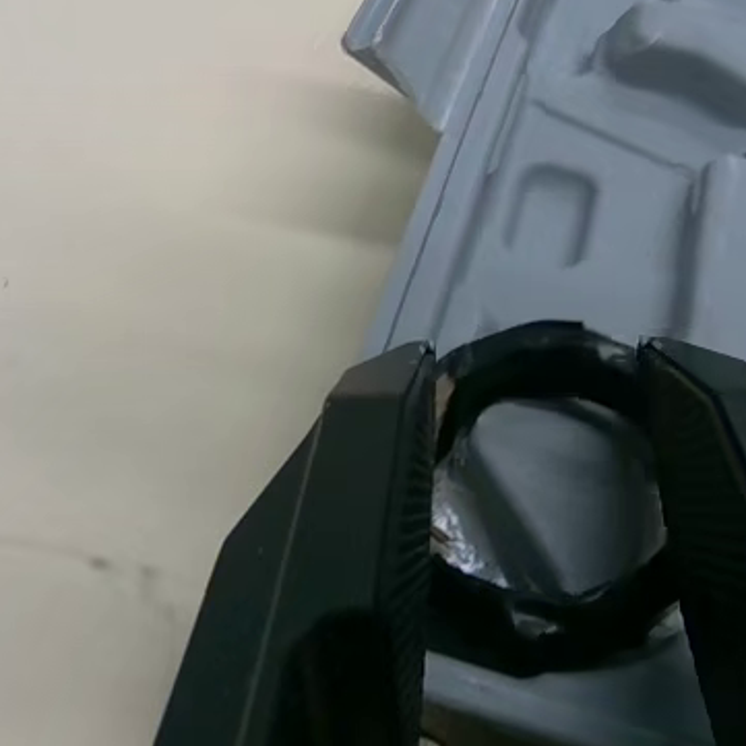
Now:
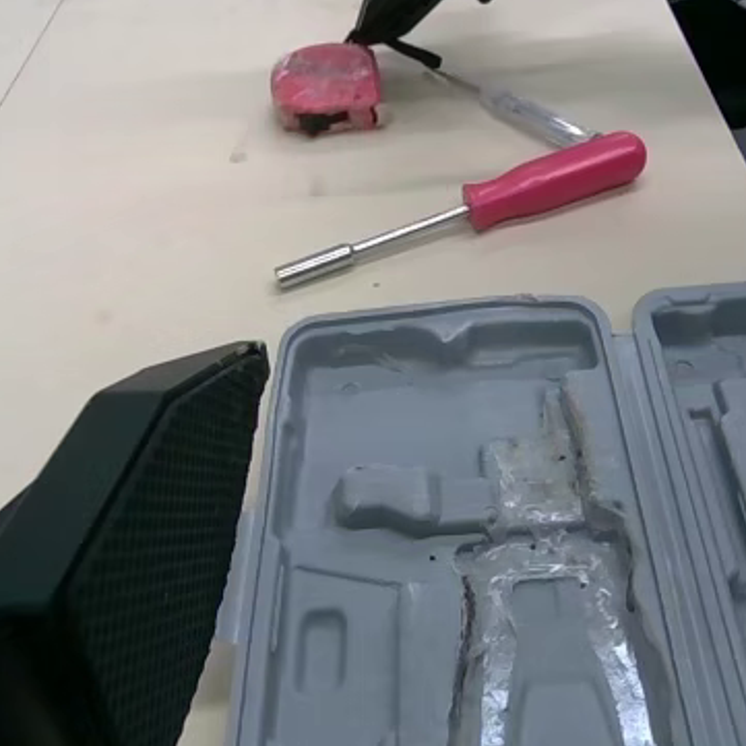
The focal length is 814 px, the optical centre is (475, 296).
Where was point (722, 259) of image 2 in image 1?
out of view
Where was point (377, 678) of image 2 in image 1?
[637, 274]
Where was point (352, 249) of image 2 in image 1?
out of view
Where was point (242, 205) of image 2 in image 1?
out of view
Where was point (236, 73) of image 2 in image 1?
out of view
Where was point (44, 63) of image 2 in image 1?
out of view
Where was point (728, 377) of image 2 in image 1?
out of view
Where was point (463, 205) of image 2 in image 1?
out of view
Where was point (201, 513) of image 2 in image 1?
on the gripper
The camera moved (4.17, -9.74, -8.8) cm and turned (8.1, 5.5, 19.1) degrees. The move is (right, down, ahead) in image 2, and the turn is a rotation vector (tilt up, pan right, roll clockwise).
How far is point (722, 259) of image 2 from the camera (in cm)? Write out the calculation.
In image 1: out of view, so can't triangulate
Depth ~ 34.0 cm
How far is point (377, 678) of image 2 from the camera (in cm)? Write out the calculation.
In image 1: (637, 274)
Lens distortion: small
With the camera's turn undone = (637, 274) rotated by (-8.1, -5.5, -19.1) degrees = (562, 348)
Parallax in y = 348 - 678 = -330 px
Pixels from centre = 348 - 296 = 52 px
Depth = (focal length * move down - pixels from centre * move ahead) / parallax = (814 * (-9.74) - 52 * (-8.8)) / (-330) = (-7928.36 - (-457.6)) / (-330) = -7470.76 / (-330) = 22.6 cm
